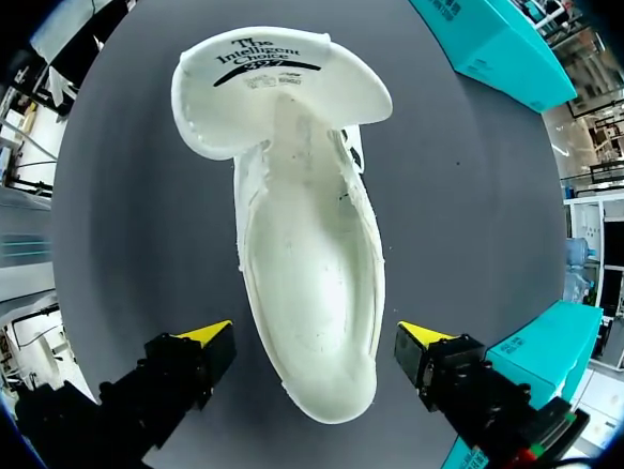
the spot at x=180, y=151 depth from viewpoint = 19.2 cm.
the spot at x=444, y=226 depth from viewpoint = 21.4 cm.
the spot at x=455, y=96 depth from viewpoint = 22.2 cm.
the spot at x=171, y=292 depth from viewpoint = 18.8 cm.
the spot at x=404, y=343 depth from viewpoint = 9.1 cm.
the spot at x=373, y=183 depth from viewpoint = 20.7 cm.
